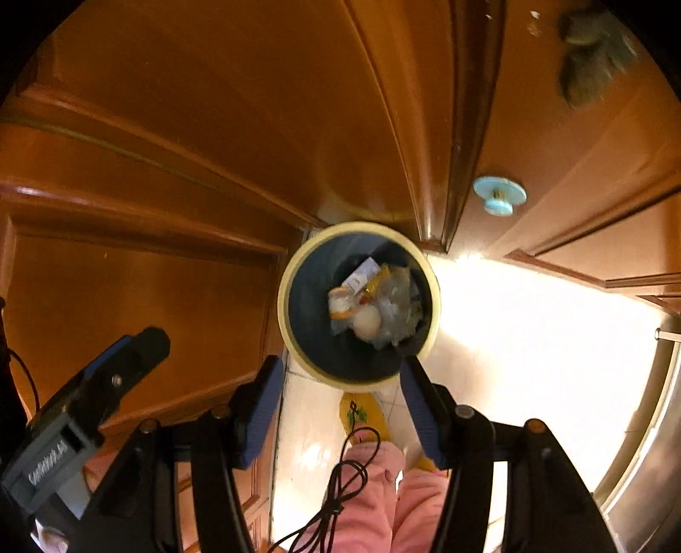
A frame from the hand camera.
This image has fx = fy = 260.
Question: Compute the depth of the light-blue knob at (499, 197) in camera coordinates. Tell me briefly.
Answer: 13.2 cm from the camera.

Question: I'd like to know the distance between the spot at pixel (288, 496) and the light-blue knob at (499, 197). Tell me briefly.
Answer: roughly 95.0 cm

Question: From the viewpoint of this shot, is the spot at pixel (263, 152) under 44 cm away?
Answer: yes

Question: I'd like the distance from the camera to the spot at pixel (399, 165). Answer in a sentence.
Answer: I'd estimate 16.7 cm.

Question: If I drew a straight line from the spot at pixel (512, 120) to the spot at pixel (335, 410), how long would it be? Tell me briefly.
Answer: Roughly 66.5 cm in a straight line.

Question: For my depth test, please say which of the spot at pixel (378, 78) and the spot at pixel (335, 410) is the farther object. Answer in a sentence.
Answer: That's the spot at pixel (335, 410).

